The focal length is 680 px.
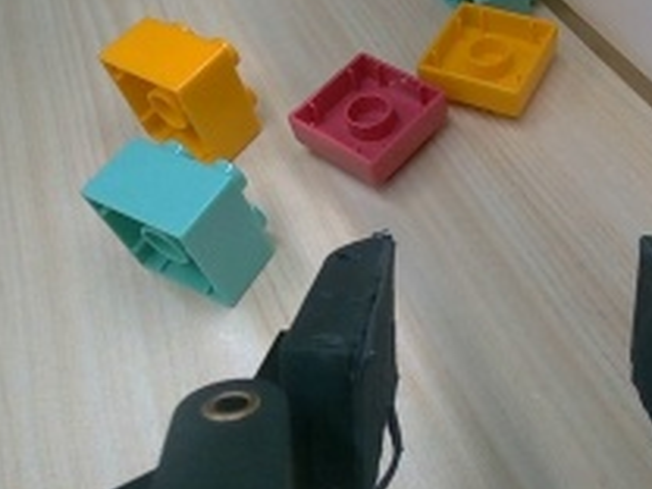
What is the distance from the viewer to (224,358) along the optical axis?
170 millimetres

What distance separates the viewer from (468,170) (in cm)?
18.5

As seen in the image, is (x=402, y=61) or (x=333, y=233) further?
(x=402, y=61)

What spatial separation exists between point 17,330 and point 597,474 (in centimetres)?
14.6

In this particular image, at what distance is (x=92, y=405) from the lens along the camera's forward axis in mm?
172

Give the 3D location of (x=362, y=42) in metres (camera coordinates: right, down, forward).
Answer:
(0.013, -0.067, 0.226)

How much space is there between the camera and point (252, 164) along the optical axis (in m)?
0.205

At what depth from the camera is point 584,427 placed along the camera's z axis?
0.454 feet

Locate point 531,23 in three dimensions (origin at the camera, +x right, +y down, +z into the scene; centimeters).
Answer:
(6.0, -6.5, 19.4)

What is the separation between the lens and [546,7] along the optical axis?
0.216m

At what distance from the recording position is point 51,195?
8.49 inches

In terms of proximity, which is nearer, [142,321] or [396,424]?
[396,424]

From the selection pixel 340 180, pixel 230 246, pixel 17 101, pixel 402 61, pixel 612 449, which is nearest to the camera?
pixel 612 449

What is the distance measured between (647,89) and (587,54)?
23 millimetres

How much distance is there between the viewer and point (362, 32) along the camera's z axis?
0.229m

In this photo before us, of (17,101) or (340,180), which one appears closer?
(340,180)

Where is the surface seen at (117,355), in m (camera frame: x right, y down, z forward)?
(-0.049, 0.027, 0.178)

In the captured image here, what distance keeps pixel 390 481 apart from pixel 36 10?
223 millimetres

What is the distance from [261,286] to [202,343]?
2.0 centimetres

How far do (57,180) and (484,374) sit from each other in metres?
0.140

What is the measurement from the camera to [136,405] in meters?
0.169

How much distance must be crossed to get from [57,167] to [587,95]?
0.160 meters

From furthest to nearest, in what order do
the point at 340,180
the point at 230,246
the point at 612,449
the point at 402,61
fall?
the point at 402,61 → the point at 340,180 → the point at 230,246 → the point at 612,449
